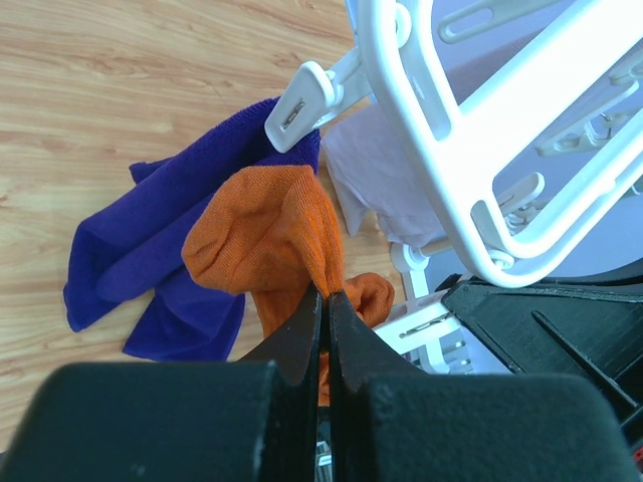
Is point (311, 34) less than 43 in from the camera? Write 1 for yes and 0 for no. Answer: 1
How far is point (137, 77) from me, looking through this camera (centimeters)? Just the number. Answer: 43.9
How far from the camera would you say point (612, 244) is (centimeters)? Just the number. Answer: 46.3
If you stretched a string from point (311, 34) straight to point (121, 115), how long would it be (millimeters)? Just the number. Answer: 355
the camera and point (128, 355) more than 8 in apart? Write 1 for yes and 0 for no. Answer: 1
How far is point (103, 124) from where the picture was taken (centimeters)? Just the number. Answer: 40.4
